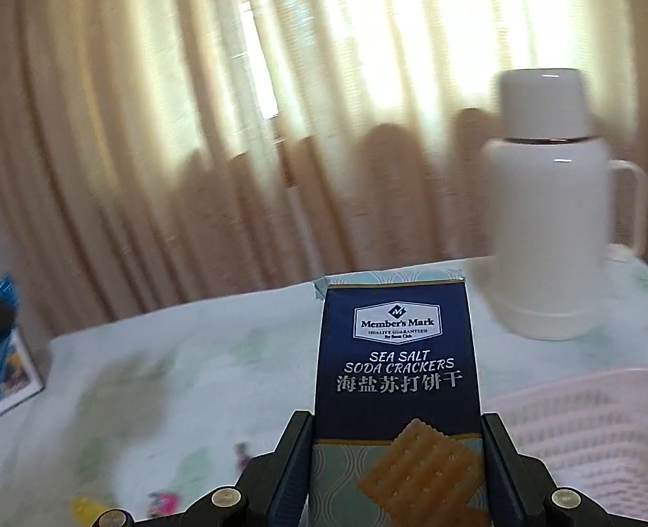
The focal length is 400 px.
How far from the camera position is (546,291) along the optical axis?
31.2 cm

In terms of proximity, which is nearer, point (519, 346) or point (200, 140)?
point (519, 346)

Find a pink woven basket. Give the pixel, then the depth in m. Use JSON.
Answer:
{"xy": [619, 448], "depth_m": 0.177}

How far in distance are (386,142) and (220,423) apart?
0.716m

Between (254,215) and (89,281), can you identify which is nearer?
(254,215)

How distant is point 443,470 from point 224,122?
862 millimetres

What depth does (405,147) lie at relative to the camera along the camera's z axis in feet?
2.828

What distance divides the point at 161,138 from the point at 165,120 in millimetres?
49

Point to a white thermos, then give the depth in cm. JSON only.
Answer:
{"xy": [548, 228], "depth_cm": 29.1}

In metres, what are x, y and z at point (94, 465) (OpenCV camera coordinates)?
(-0.253, 0.196, 0.329)

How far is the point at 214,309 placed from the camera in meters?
0.507

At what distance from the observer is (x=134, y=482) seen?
0.979 ft

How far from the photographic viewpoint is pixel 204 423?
13.79 inches

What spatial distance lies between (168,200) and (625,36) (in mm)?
1141

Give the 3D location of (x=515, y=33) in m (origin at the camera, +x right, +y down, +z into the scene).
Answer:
(0.367, -0.497, 0.663)

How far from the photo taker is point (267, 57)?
0.774m

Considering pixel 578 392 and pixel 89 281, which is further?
pixel 89 281

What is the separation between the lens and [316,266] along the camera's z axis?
3.355ft

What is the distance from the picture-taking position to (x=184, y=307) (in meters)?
0.521
